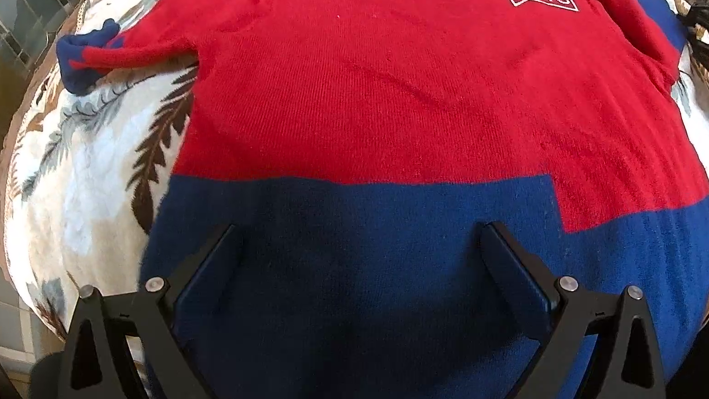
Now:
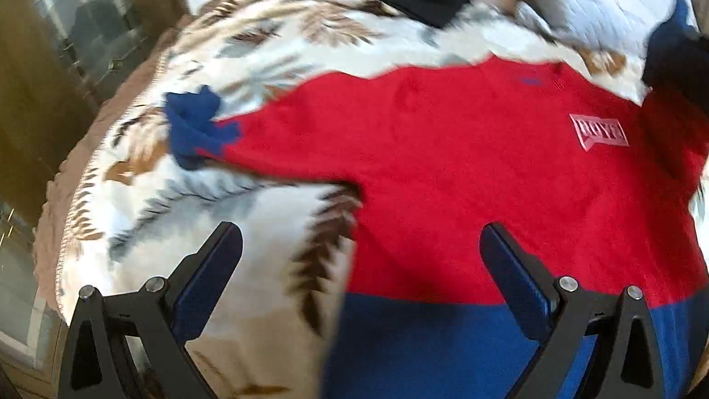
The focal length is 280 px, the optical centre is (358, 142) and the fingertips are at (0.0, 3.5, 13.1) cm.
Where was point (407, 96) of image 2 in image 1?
out of view
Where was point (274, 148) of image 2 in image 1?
[141, 46]
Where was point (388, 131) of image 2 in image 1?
[255, 3]
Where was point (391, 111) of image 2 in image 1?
out of view
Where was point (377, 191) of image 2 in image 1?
[215, 56]
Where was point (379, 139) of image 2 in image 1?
[243, 12]
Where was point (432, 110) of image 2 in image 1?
out of view
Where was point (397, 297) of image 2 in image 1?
[223, 177]
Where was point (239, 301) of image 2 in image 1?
[92, 206]
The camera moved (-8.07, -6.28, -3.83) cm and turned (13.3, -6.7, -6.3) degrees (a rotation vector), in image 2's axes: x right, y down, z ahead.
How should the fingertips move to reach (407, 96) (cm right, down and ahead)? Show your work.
Same point in image 1: out of view, so can't triangulate
Depth ≈ 29.4 cm
Right of the camera ≈ 5.3 cm
Down from the camera ≈ -5.0 cm
From the fingertips = (right, down, depth) - fingertips = (5.3, -5.0, 29.4) - (0.0, 3.5, 13.1) = (5.3, -8.5, 16.3) cm
Would closing now pinch that exact spot? no
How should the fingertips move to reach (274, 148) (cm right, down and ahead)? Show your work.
Same point in image 1: (141, 46)
Lens distortion: too large to triangulate
Depth ≈ 25.4 cm
Right of the camera ≈ -7.9 cm
Down from the camera ≈ 0.6 cm
From the fingertips = (right, down, depth) - fingertips = (-7.9, 0.6, 25.4) - (0.0, 3.5, 13.1) = (-7.9, -2.9, 12.3) cm
Would closing now pinch that exact spot? no
